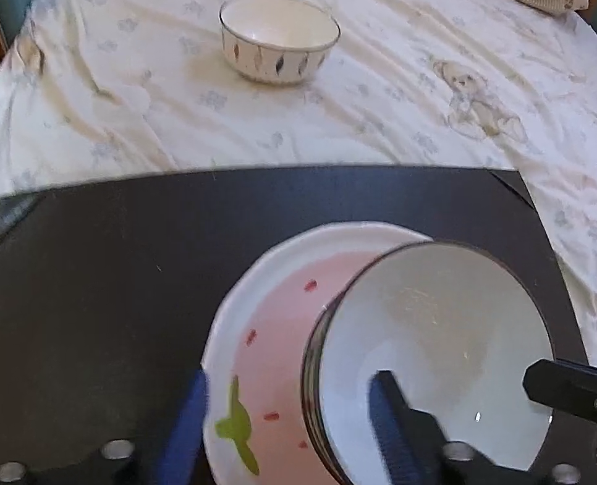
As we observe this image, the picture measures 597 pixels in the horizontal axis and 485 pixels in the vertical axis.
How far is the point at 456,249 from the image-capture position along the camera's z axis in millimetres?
148

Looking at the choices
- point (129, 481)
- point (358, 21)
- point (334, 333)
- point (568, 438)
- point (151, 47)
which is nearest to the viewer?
point (129, 481)

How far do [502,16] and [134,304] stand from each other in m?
0.767

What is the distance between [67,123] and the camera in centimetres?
27.1

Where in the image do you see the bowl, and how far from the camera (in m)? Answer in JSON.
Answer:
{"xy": [431, 372], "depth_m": 0.139}

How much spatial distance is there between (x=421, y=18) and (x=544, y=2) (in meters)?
0.572

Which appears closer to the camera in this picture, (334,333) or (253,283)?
(334,333)

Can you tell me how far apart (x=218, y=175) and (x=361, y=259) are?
12.5 cm

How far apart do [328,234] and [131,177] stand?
15.3 cm

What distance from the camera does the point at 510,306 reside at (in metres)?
0.147

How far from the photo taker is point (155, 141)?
0.918 feet

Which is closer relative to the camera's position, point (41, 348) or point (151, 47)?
point (41, 348)

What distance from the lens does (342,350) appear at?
5.08 inches

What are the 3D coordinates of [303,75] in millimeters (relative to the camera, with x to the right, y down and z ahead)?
(5, -155, 328)

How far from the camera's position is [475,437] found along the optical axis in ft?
0.411

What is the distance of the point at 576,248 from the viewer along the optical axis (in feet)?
1.044

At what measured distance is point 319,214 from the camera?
10.93 inches

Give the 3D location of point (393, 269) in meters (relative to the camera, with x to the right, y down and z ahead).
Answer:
(0.036, 0.010, 0.142)
